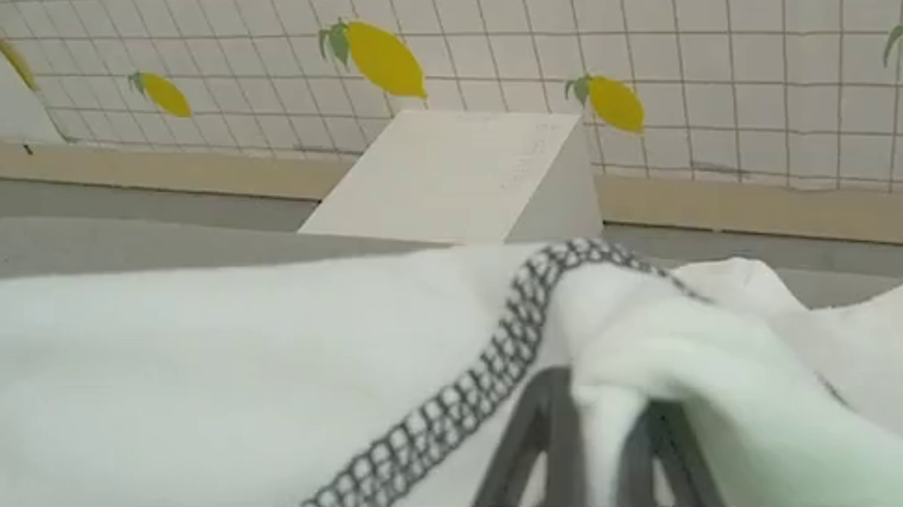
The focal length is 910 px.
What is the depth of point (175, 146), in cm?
120.5
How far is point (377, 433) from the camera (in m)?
0.11
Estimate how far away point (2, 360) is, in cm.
12.4
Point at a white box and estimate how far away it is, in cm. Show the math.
Position in the image: (473, 178)
Opposite edges: (345, 177), (593, 177)
Size in the image = 593 − 345 = 248 px
True size ≈ 25.6 cm
Depth = focal length × true size / size in the image = 910 × 25.6 / 248 = 93.9 cm
